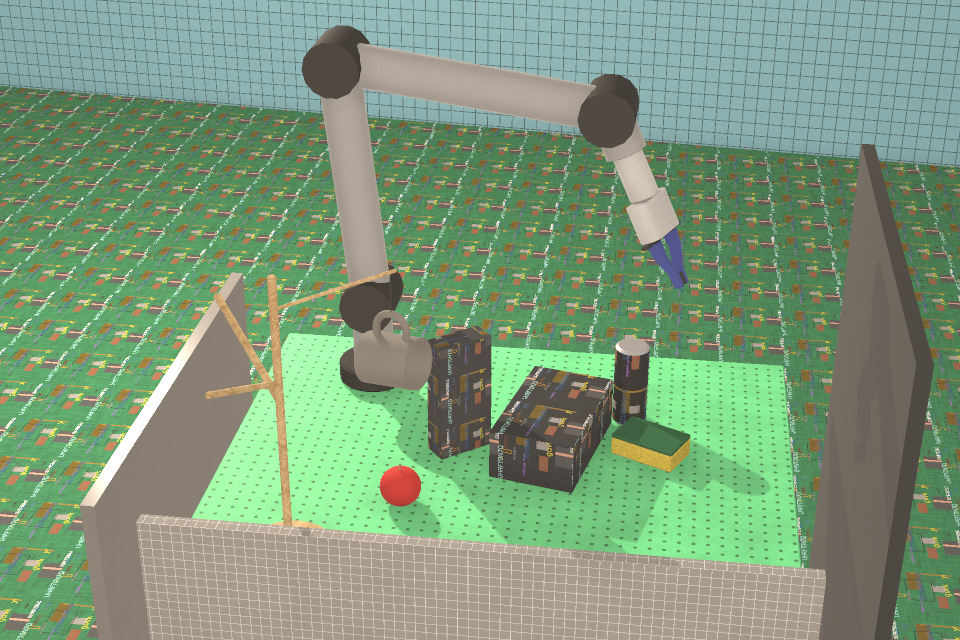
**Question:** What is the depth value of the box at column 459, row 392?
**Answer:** about 7.5 ft

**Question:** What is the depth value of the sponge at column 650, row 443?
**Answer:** about 7.5 ft

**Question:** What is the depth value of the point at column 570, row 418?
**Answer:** about 7.4 ft

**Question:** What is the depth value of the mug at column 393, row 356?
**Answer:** about 6.3 ft

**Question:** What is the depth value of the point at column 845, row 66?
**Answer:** about 16.5 ft

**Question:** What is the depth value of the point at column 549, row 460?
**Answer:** about 7.3 ft

